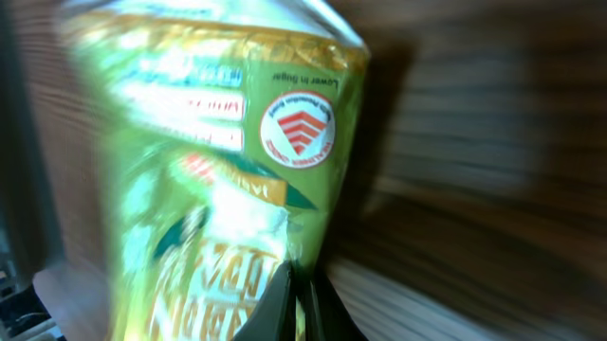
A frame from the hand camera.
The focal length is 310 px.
**Question:** Vertically, in the tool's frame, how far is it from the tool tip's line to the green snack packet?
**Answer:** up by 5.4cm

